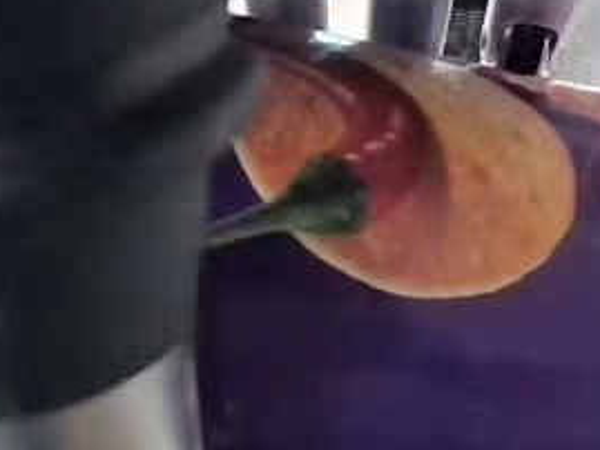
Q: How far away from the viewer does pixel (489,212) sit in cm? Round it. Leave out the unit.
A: 9
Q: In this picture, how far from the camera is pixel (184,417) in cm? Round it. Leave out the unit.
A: 7
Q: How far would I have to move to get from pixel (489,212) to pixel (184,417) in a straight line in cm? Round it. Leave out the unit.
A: 5
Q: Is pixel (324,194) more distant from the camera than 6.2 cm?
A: Yes
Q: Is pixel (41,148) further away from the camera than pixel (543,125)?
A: No
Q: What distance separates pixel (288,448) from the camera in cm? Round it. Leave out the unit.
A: 9
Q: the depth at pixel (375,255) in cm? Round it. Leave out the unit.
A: 9
